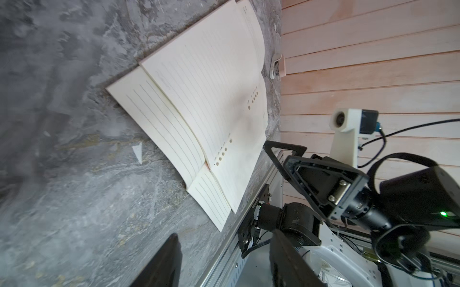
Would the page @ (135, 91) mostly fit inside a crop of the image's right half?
no
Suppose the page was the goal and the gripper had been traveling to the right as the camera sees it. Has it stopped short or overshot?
overshot
